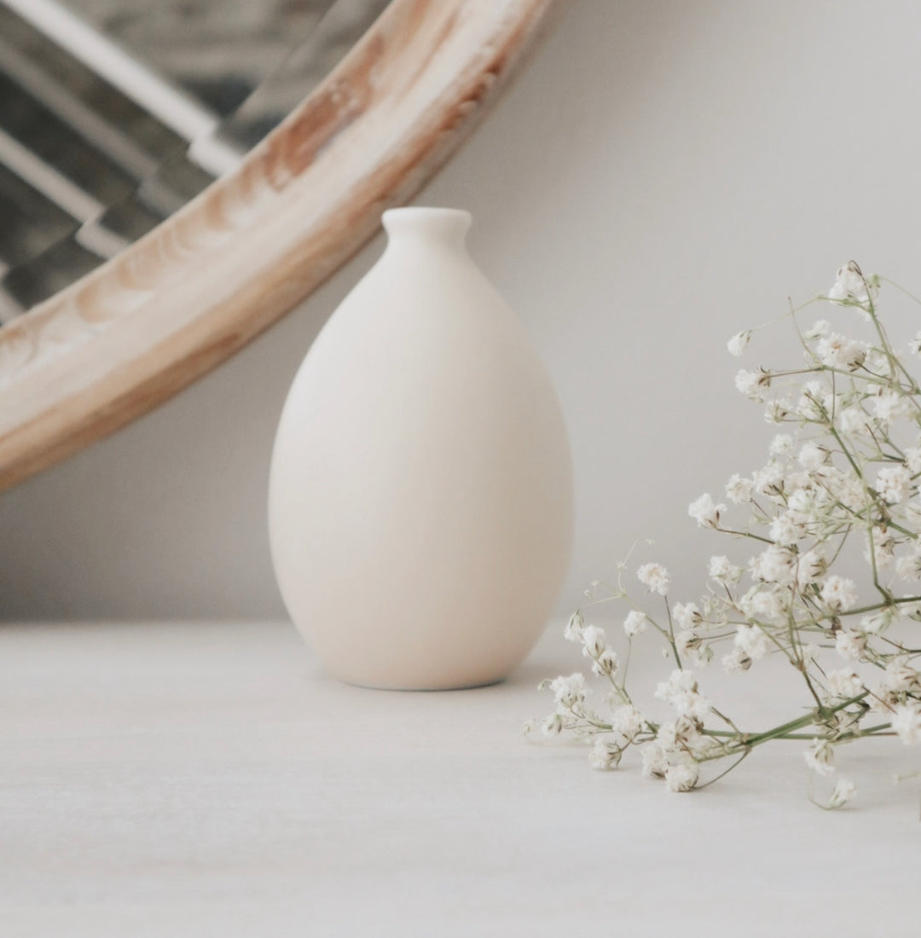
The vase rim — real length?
about 26 mm

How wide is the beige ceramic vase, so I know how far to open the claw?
about 86 mm

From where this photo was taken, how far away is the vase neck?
about 527 mm

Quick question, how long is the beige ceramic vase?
about 139 mm

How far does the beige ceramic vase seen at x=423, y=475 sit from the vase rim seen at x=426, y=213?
about 81 mm

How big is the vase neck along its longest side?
about 26 mm

